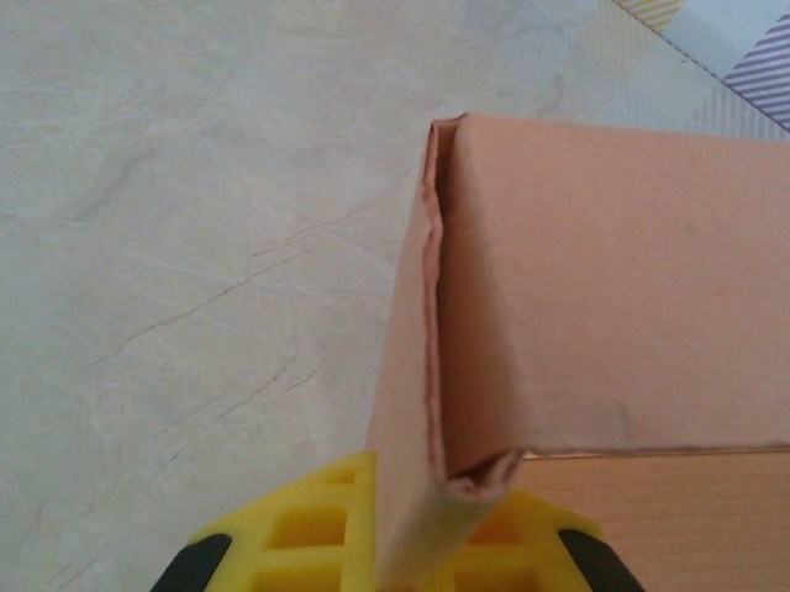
Prompt: How far the fingers are from the paper box at (593, 284) (meters)?
Response: 0.064 m

